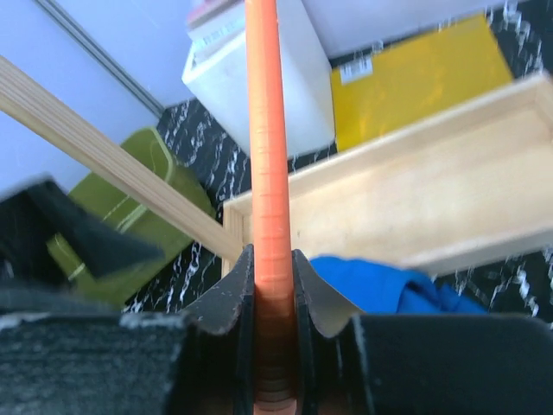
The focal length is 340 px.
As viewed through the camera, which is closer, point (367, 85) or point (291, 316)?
point (291, 316)

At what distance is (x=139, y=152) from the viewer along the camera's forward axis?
802 millimetres

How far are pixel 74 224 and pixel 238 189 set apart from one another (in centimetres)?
49.3

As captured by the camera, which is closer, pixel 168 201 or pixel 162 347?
pixel 162 347

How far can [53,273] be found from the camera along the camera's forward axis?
29.0 centimetres

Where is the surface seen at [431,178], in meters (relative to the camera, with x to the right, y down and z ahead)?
(0.245, -0.053, 0.544)

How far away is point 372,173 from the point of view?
0.603 meters

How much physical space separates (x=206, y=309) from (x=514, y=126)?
601 mm

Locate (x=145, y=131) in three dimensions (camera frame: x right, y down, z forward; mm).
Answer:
(-303, -179, 760)

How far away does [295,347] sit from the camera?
0.322 ft

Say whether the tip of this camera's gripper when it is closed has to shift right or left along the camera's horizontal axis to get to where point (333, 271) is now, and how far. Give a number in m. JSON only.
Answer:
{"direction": "right", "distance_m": 0.077}

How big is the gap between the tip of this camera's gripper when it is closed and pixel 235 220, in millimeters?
528

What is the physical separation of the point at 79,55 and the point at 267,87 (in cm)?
107.1

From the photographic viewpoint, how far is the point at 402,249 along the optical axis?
0.509 metres

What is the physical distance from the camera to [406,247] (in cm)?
50.7

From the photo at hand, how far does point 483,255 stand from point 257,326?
42.9 cm

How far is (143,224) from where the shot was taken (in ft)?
2.029

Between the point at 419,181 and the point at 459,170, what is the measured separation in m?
0.060

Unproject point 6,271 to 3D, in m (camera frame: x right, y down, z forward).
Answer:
(-0.201, 0.044, 0.246)

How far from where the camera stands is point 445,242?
0.483 m

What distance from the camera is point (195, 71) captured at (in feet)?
1.873

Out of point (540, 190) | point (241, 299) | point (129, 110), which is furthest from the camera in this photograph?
point (129, 110)

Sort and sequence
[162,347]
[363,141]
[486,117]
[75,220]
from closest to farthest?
1. [162,347]
2. [75,220]
3. [486,117]
4. [363,141]

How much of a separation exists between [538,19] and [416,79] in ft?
0.732

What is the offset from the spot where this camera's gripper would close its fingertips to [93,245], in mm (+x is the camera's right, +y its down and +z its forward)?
(-158, 10, 139)

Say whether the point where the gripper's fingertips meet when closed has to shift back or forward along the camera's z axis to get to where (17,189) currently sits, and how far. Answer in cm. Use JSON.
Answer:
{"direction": "forward", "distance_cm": 11.8}

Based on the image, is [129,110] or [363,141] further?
[129,110]
